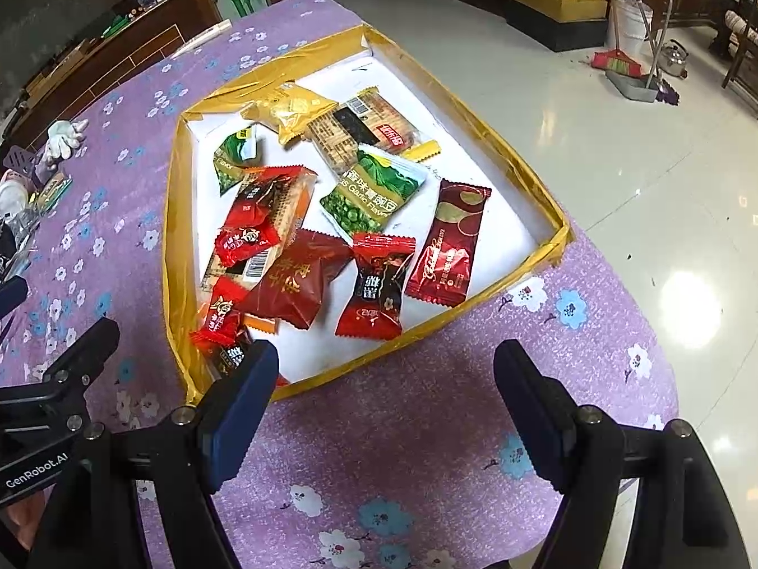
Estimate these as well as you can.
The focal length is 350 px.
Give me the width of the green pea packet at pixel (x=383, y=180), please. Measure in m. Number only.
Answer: 0.040
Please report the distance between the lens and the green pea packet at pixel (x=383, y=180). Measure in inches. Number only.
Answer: 8.8
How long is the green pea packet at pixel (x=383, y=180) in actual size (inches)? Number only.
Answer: 2.5
